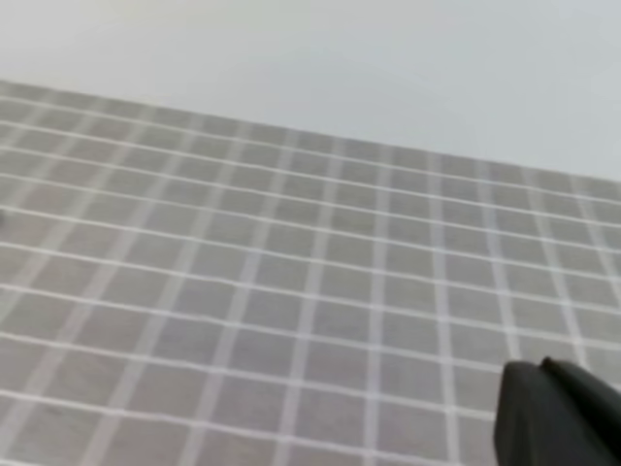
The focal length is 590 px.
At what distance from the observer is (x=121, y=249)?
0.44m

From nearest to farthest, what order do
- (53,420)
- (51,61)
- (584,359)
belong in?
(53,420) < (584,359) < (51,61)

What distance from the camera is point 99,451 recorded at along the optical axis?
1.023 ft

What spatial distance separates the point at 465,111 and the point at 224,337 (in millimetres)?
332

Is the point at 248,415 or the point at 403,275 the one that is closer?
the point at 248,415

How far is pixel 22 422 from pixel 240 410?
4.59 inches

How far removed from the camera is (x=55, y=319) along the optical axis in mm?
376

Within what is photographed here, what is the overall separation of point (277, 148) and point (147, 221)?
17.0cm

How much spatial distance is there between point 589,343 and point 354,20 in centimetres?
32.8

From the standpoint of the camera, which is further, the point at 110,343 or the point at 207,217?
the point at 207,217

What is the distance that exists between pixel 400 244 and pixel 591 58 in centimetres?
23.3

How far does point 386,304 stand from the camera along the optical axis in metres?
0.44

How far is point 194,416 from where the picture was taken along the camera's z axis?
339mm

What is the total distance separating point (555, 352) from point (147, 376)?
28.6cm

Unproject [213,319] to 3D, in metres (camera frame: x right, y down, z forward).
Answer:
(-0.058, 0.047, 0.398)

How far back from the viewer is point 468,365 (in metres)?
0.41

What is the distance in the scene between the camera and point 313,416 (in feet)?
1.15

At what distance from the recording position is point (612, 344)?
44.7 cm

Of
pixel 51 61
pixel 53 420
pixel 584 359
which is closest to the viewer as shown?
pixel 53 420

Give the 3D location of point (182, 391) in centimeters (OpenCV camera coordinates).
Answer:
(-6.9, 8.4, 35.0)

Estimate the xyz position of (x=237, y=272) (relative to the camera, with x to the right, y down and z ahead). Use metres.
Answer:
(-0.047, 0.017, 0.440)

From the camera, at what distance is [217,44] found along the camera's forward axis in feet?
1.81

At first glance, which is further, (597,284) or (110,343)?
(597,284)
